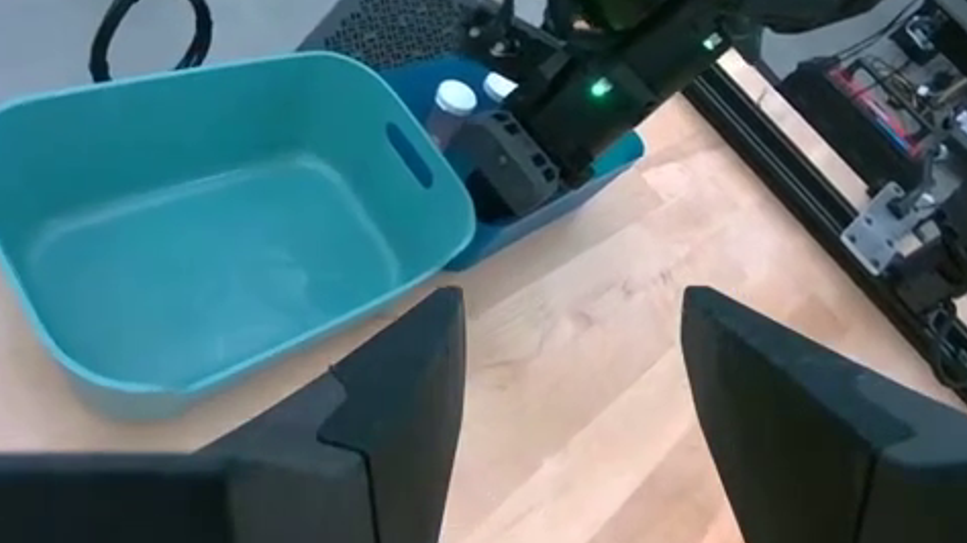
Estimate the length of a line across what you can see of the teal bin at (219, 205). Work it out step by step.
Actual size ≈ 20.6 cm
Edge pixels: (21, 296), (398, 100)
Apparent size = sqrt((398 - 21)^2 + (296 - 100)^2) = 425 px
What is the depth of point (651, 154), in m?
0.615
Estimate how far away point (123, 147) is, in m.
0.328
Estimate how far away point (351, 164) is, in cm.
41.7
